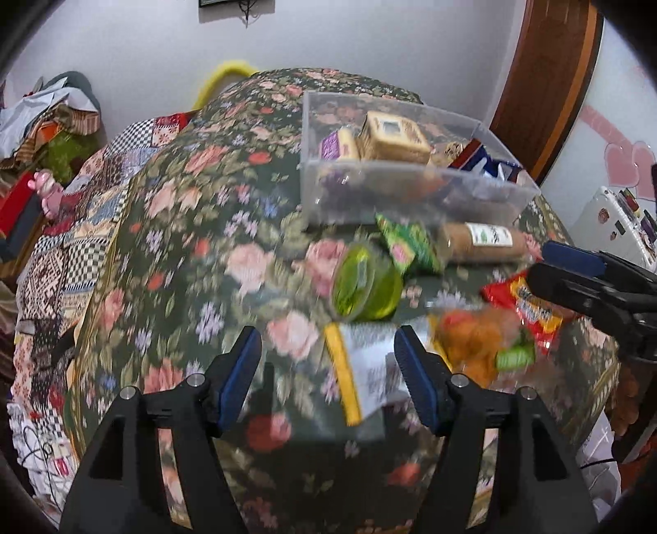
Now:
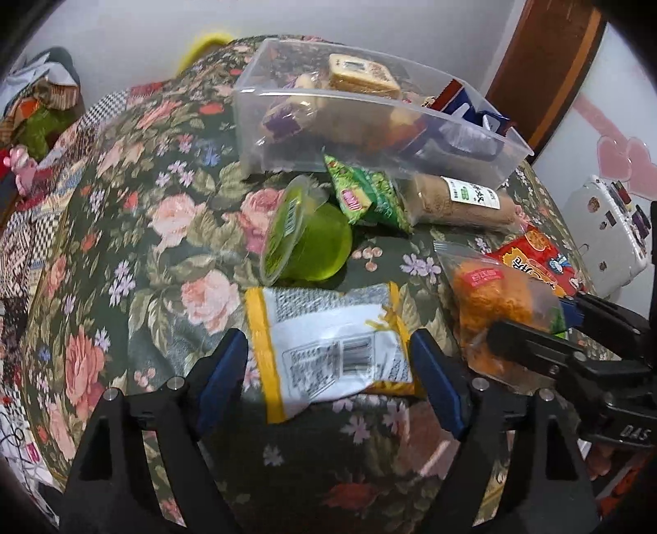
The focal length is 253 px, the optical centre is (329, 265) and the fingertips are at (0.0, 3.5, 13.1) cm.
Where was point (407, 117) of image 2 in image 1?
[437, 175]
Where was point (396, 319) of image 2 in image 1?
[437, 343]
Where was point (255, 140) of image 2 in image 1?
[314, 199]
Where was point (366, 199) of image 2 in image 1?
[410, 252]
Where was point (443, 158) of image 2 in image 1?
[465, 204]
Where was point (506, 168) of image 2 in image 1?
[518, 207]
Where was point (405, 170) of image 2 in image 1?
[435, 218]
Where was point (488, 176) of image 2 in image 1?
[503, 215]
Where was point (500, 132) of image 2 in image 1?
[512, 178]
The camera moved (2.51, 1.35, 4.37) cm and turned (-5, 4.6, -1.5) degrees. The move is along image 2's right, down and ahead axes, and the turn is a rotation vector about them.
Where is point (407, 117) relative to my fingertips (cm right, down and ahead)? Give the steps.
Match in image 1: (437, 175)
Lens distortion: too large to triangulate
Depth by eye ≈ 14.3 cm
Right of the camera ≈ 5.3 cm
Down from the camera ≈ -9.9 cm
From the fingertips = (right, down, depth) − fingertips = (5.3, -9.9, 14.3) − (0.0, 3.5, 13.1) = (5.3, -13.4, 1.2) cm
Between the fingers? no
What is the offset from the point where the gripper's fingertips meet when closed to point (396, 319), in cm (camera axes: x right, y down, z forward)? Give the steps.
Match in image 1: (437, 343)
Lens distortion: too large to triangulate
Depth by eye ≈ 11.7 cm
Right of the camera = (x − centre x) × depth ÷ focal length = (396 − 329) × 11.7 ÷ 253 = 3.1 cm
Down from the camera = (y − centre y) × depth ÷ focal length = (319 − 265) × 11.7 ÷ 253 = 2.5 cm
From the fingertips = (right, down, depth) − fingertips = (3.1, 2.5, 11.7) − (0.0, 3.5, 13.1) = (3.1, -1.0, -1.4) cm
Between the fingers? maybe
